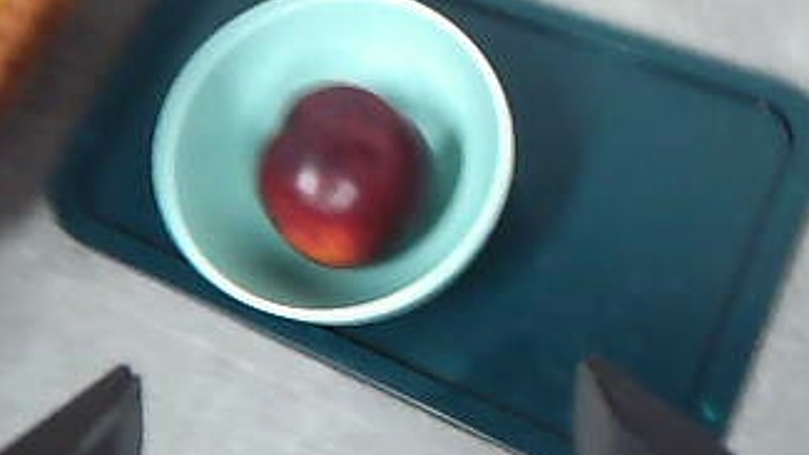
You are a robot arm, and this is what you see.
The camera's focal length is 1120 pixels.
Operator: If this photo were rotated 180 degrees, would the bowl @ <205, 190> end up left of centre?
Robot: no
Operator: If this photo were rotated a quarter turn clockwise, which part would the bowl @ <205, 190> end up in, bottom or top?
Robot: top
